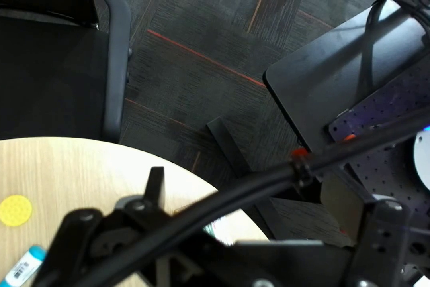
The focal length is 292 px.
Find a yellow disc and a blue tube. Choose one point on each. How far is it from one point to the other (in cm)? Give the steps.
Yellow disc: at (15, 210), depth ≈ 44.4 cm
Blue tube: at (22, 266), depth ≈ 41.3 cm
Difference across the image ≈ 7.8 cm
Depth difference = 44.4 - 41.3 = 3.1 cm
Total distance = √(difference across the image² + depth difference²) = √(7.8² + 3.1²) = 8.4 cm
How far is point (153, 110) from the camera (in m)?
1.247
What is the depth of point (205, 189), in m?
0.506
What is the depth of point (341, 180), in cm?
14.2
